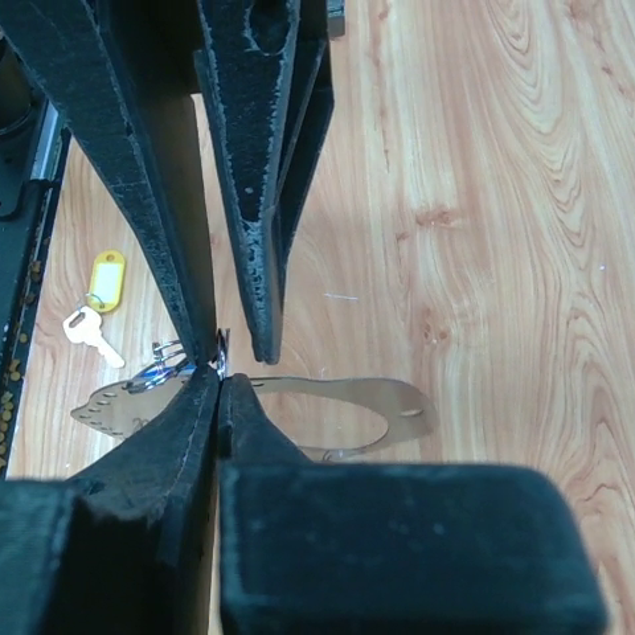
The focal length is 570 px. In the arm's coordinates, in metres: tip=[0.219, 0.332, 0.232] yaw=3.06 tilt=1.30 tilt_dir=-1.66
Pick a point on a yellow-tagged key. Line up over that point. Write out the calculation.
Yellow-tagged key: pixel (102, 281)
Spot straight below the gripper: (233, 489)
Error right in the image ≈ -0.095 m
Error up in the image ≈ 0.142 m
Image right, in the arm's axes = (cos(yaw), sin(yaw)) = (cos(3.06), sin(3.06)) = (-0.997, 0.082)
Image up, in the arm's axes = (-sin(yaw), cos(yaw)) = (-0.082, -0.997)
Move = error right * image right + error up * image up = -0.095 * (-0.997, 0.082) + 0.142 * (-0.082, -0.997) = (0.083, -0.149) m
Goal = tip + move = (0.219, 0.332) + (0.083, -0.149) = (0.302, 0.183) m
Distance to move = sqrt(0.083^2 + (-0.149)^2) = 0.171 m
Lined up before the move (within 0.02 m)? 0.171 >= 0.02, so no
